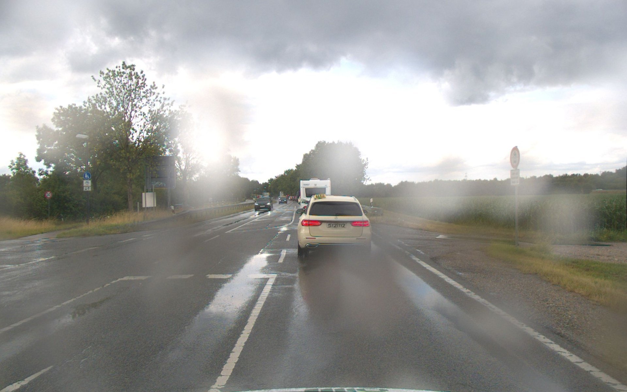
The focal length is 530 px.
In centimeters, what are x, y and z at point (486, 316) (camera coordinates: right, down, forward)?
(216, 152, 678)

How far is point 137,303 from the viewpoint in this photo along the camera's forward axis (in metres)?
7.59

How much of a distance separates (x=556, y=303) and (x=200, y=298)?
5382 millimetres

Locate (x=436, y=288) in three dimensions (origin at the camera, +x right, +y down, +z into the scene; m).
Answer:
(1.92, 1.49, 8.61)

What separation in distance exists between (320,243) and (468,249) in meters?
5.90

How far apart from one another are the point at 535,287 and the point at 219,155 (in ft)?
172

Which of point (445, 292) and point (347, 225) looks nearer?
point (445, 292)

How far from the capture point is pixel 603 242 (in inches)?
846

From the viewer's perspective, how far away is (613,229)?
2376 centimetres

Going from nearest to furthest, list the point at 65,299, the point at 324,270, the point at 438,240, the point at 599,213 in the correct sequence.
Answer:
the point at 65,299
the point at 324,270
the point at 438,240
the point at 599,213

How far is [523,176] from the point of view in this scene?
1473cm

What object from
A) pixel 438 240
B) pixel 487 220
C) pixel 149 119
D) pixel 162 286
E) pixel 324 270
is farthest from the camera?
pixel 149 119

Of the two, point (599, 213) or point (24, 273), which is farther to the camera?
point (599, 213)

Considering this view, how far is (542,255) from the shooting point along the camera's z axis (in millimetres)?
14842

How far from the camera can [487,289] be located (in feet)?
29.6

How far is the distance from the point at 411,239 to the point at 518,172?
4.67 metres

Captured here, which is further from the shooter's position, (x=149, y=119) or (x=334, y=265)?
(x=149, y=119)

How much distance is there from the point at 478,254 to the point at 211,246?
781cm

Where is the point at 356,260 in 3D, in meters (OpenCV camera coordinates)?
(0.89, 1.51, 12.32)

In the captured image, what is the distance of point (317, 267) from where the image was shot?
478 inches

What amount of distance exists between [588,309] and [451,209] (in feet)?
107

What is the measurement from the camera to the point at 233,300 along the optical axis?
768 centimetres

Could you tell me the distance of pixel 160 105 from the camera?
43711 millimetres
